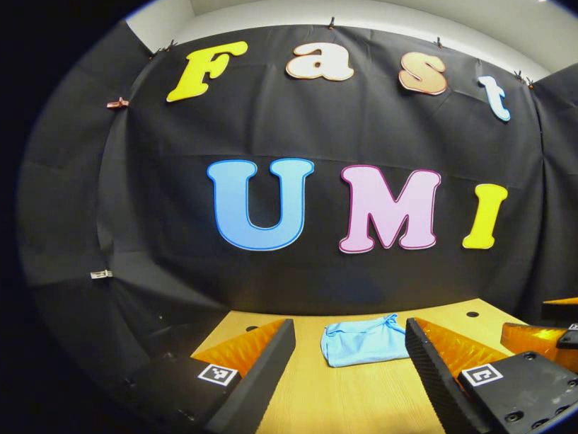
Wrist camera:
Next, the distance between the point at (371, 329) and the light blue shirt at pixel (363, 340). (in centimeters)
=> 7.4 cm
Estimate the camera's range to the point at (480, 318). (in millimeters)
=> 550 mm
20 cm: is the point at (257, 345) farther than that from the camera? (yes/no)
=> No
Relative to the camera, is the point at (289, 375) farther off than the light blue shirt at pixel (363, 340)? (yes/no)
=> No
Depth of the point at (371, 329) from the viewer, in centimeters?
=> 66.4 cm
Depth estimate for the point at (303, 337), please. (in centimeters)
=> 66.3 cm
